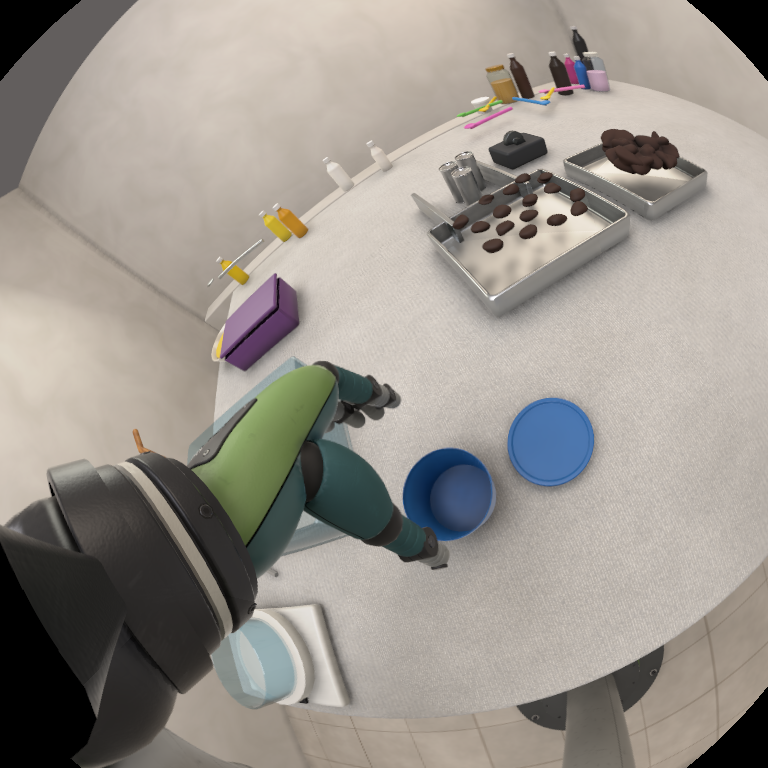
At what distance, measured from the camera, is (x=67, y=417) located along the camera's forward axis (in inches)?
33.25

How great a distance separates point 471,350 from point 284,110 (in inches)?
76.25

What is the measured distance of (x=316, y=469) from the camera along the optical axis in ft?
0.31

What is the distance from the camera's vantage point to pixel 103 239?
1273mm

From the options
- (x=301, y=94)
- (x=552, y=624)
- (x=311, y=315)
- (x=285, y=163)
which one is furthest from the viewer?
(x=285, y=163)

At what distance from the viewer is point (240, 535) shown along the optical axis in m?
0.06

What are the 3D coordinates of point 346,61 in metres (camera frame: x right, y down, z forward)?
(-0.226, -1.946, 0.992)

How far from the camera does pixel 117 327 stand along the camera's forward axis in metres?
1.34

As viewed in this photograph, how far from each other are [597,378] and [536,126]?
870 millimetres

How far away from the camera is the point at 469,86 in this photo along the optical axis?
1224 mm

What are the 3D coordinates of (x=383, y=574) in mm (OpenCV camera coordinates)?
(-1, 250, 331)

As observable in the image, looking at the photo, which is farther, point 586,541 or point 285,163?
point 285,163

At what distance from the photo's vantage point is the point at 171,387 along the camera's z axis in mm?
1597

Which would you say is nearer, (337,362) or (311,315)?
(337,362)

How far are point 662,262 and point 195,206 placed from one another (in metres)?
2.31

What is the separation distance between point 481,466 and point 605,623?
24.2cm

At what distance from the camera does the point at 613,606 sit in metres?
0.18

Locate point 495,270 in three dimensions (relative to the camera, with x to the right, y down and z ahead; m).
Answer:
(0.183, -0.186, 0.435)

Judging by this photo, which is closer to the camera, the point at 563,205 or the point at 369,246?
the point at 563,205

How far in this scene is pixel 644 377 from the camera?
0.842ft

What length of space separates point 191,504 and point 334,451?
0.05 m

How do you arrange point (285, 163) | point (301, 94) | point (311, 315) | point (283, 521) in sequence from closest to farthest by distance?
point (283, 521)
point (311, 315)
point (301, 94)
point (285, 163)

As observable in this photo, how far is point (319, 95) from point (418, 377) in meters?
1.94
